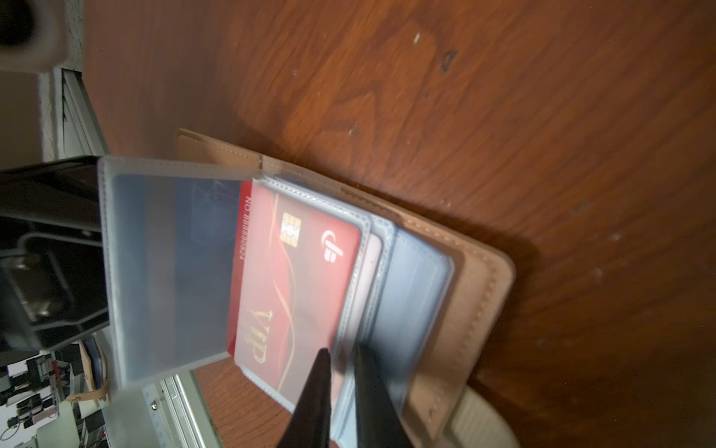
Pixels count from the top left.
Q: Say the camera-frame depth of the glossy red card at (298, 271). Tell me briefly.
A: Approximately 0.098 meters.
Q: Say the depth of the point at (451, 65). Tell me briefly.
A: Approximately 0.071 meters.
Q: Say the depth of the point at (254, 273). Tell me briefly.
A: Approximately 0.112 meters.
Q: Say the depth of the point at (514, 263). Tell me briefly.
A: Approximately 0.067 meters.
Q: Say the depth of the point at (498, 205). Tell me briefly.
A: Approximately 0.068 meters.
